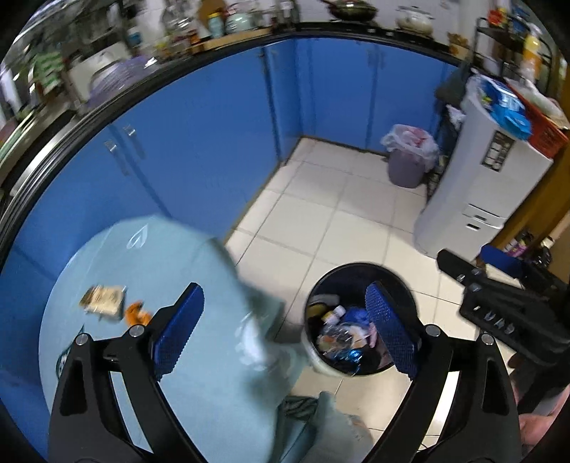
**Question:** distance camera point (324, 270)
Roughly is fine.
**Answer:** 0.91 m

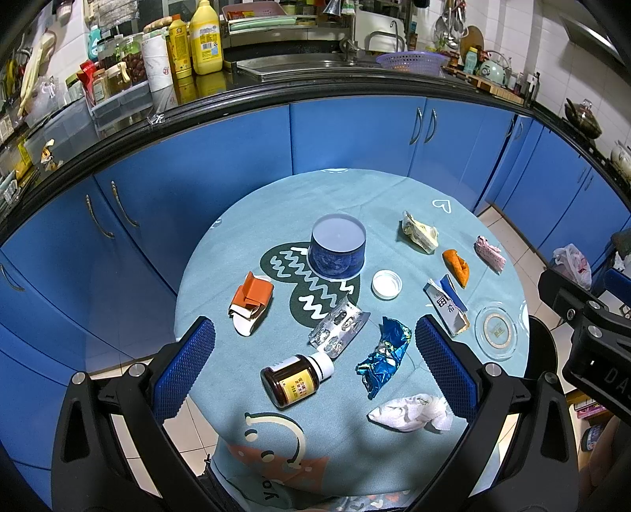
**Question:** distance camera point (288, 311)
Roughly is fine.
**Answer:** 0.30 m

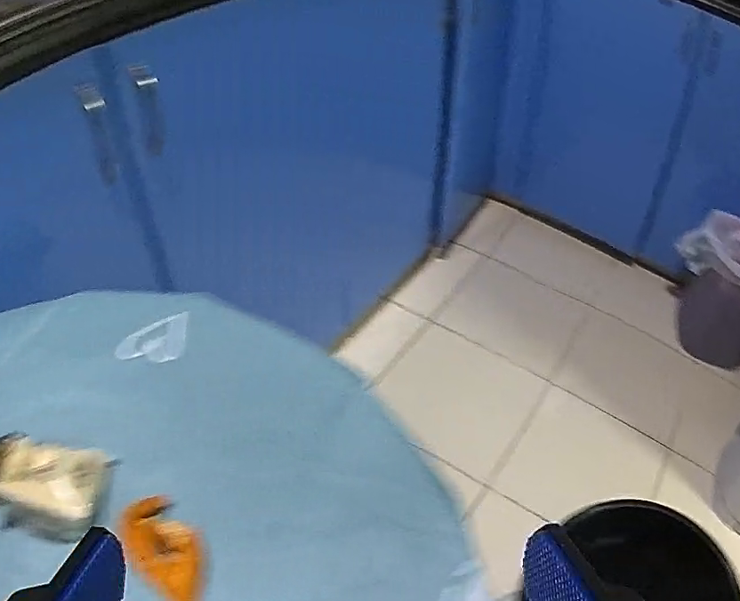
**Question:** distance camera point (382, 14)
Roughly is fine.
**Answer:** 0.80 m

